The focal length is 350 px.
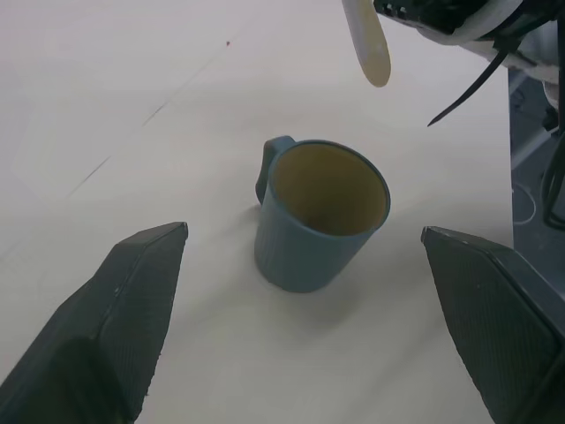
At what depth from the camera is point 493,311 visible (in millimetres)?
70

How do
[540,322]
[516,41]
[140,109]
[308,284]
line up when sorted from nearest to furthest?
[540,322], [516,41], [308,284], [140,109]

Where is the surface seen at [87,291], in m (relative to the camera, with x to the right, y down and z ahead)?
(-0.035, 0.014, 0.063)

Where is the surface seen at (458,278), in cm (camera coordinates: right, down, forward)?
(4.2, 1.6, 8.3)

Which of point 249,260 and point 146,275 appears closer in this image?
point 146,275

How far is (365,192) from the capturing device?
229 mm

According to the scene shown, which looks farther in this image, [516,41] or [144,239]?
[516,41]

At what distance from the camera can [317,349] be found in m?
0.238

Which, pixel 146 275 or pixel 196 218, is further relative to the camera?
pixel 196 218

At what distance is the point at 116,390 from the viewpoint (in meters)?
0.062

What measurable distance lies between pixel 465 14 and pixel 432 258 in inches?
5.51

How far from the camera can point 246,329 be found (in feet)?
0.782

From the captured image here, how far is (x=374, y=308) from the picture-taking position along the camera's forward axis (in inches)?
10.22

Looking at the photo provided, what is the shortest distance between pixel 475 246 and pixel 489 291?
11 millimetres

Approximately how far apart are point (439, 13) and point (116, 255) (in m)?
0.186

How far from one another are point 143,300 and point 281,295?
0.192 metres

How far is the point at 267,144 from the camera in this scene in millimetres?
255

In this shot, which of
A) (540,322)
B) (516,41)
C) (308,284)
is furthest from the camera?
(308,284)

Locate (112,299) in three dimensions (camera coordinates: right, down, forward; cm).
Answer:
(-3.0, 1.5, 6.1)

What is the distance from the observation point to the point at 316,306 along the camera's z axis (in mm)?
255

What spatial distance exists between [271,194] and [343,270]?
103 millimetres

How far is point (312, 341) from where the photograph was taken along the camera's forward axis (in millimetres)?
241

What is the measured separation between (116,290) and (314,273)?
7.08 inches
